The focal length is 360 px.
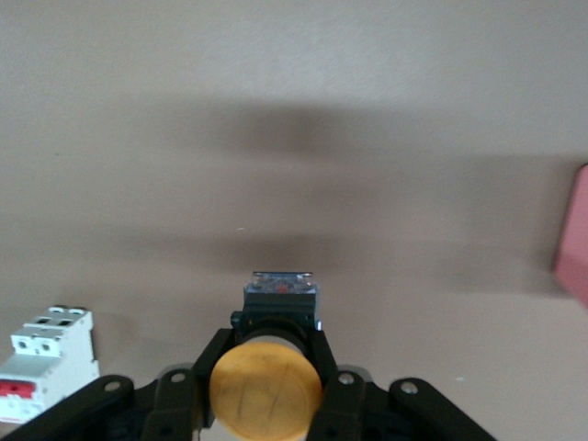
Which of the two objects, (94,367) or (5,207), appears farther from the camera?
(94,367)

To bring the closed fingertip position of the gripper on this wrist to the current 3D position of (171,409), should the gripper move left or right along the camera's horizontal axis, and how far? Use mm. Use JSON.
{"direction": "left", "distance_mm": 24}

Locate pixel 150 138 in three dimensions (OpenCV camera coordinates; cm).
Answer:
(-10.5, -6.0, 25.5)

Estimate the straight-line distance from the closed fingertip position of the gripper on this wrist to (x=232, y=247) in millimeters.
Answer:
129

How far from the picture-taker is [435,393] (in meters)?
0.107

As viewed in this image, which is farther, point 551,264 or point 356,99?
point 551,264

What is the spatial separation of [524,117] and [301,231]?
176mm

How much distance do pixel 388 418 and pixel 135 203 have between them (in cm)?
23.6

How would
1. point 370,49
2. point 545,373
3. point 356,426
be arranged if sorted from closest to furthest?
point 356,426 < point 370,49 < point 545,373

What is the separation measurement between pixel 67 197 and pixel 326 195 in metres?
0.198

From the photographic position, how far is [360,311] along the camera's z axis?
0.972ft

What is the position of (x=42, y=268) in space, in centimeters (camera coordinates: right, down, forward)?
(-20.9, 3.9, 29.0)

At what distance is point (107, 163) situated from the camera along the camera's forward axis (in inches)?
10.30

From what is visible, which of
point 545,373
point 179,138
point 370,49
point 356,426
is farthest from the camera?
point 545,373

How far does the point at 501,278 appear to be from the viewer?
0.931ft

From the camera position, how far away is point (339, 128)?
0.250 m

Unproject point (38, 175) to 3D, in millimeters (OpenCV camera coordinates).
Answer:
(-195, -35, 266)

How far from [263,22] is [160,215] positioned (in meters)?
0.156

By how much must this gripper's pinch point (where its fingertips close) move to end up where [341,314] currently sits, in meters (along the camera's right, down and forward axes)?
(0.048, 0.018, 0.133)

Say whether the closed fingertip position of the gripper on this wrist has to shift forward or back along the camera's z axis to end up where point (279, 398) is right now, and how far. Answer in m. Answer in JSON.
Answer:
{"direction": "back", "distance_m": 0.043}

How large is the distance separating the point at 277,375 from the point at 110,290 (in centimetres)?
22.9

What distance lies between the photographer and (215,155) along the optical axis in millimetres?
258

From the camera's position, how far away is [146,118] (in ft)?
0.823

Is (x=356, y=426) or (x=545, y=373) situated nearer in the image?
(x=356, y=426)

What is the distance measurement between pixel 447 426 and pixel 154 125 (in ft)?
0.806

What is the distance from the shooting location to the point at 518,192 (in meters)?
0.261

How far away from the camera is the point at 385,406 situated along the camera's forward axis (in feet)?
0.353
